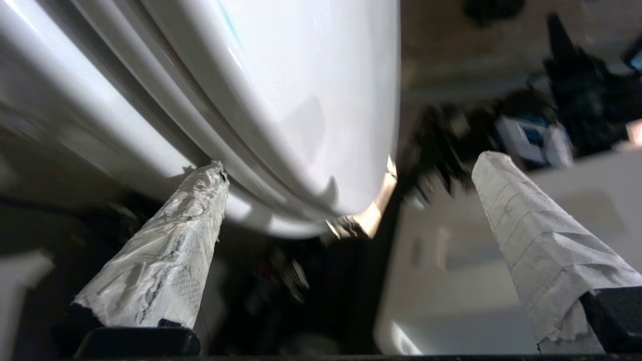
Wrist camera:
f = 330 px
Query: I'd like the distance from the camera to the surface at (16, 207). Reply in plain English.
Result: Close to 39.7 cm.
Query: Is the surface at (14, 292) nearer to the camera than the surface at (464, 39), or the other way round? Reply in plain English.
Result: The surface at (14, 292) is nearer the lens.
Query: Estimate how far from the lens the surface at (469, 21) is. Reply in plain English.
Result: It's 120.7 cm away.
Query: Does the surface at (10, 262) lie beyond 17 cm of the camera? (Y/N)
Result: Y.
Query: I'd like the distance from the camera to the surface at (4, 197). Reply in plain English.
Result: About 38.7 cm.
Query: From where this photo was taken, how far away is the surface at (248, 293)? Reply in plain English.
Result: Maybe 45.5 cm.
